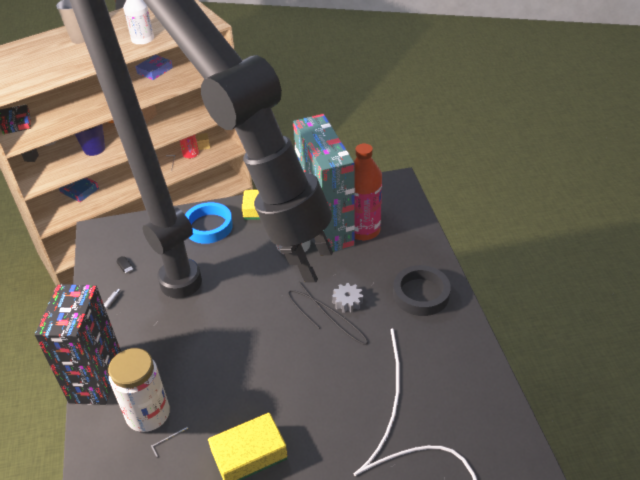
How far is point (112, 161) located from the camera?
6.849 feet

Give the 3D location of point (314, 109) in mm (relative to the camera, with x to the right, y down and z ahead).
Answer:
(-23, -555, 3043)

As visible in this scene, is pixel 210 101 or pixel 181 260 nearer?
pixel 210 101

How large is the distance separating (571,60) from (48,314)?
284.3 centimetres

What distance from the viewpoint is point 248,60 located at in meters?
0.757

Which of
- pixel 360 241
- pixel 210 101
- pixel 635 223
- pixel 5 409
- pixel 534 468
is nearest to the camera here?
pixel 210 101

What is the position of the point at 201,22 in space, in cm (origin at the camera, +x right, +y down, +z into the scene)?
(-12.7, -23.3, 76.5)

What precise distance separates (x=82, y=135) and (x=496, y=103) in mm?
1751

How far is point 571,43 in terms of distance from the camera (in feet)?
11.030

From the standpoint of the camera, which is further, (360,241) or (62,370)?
(360,241)

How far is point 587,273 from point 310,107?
135.3 cm

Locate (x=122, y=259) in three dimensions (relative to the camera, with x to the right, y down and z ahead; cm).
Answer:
(-37.7, 3.7, 136.6)

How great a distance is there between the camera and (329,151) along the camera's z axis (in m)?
1.265

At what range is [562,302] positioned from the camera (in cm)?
222.2

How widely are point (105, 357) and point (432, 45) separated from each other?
105.03 inches

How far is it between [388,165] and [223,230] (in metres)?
1.447

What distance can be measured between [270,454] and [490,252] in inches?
60.09

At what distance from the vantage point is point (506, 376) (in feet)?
3.783

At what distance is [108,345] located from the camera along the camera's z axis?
1.145m

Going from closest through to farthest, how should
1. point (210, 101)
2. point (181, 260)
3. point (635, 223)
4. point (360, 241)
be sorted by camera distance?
point (210, 101), point (181, 260), point (360, 241), point (635, 223)

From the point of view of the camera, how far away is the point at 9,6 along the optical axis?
3.867 meters

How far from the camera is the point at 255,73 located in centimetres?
74.5

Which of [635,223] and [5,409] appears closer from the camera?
[5,409]
